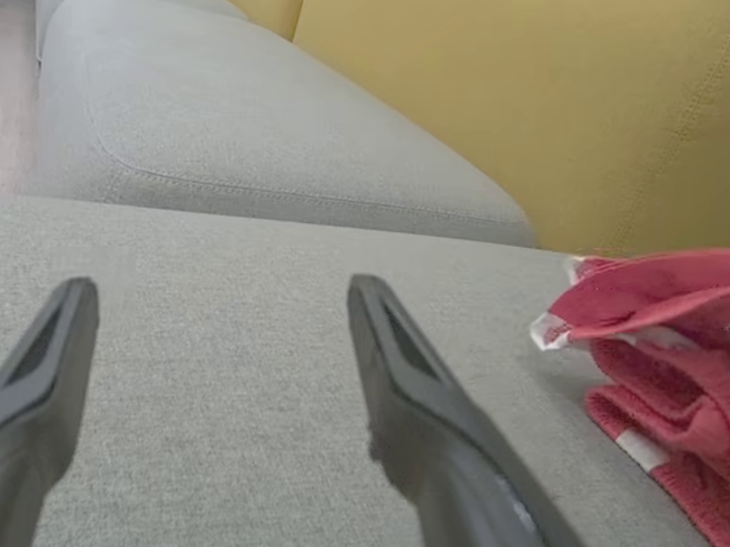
What distance separates pixel (503,76) from the camera in centimetres?
97.3 cm
Now determine: pixel (673,308) or pixel (523,303), which is farther from the camera?
Pixel (523,303)
Which one is farther, camera-wise: pixel (234,118) or pixel (226,264)?
Pixel (234,118)
Estimate how far from the lens pixel (592,234) is. (in centimetres)
84.1 cm
What's the z-distance of pixel (64,75) from the camera in centimetres?
83.1 cm
Can you measure pixel (64,75) to pixel (523,303) in centimetres?
71.2 cm
How far off is pixel (592,234) from pixel (673,308) in centimetres?
55.9 cm
